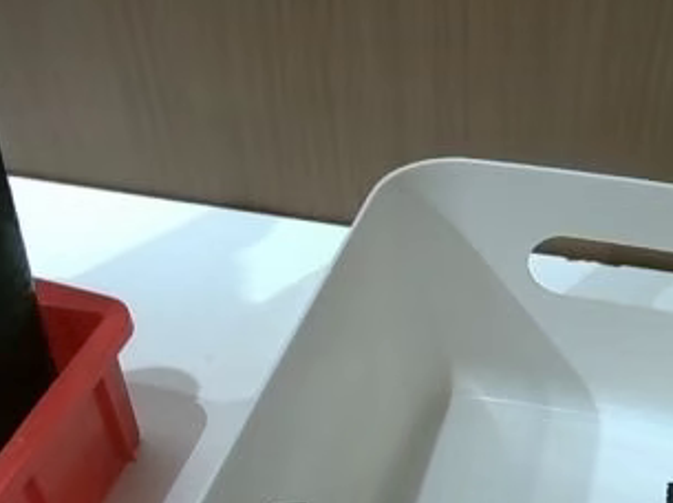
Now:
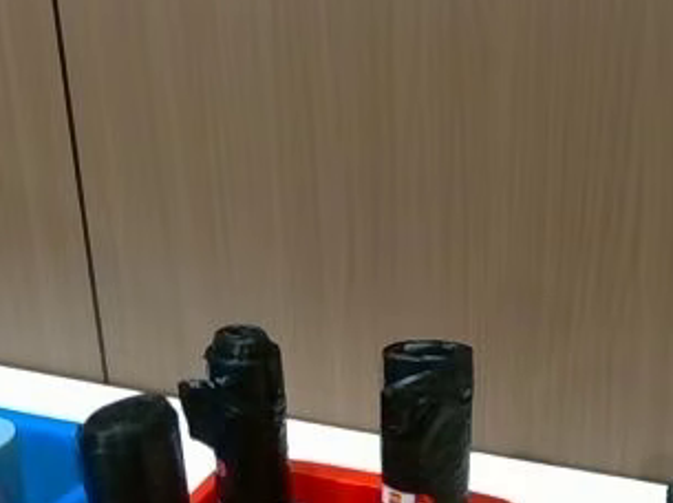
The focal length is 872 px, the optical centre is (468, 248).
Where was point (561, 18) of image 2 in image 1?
out of view
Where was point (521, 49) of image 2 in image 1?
out of view
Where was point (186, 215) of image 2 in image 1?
out of view
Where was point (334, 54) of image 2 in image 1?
out of view
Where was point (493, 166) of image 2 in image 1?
out of view
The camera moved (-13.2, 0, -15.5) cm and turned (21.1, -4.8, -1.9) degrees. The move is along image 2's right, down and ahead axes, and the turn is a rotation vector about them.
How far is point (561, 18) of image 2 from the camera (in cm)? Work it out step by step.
Same point in image 1: out of view, so can't triangulate
Depth by eye ≈ 54.4 cm
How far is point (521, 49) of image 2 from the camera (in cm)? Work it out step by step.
Same point in image 1: out of view, so can't triangulate
Depth by eye ≈ 55.7 cm
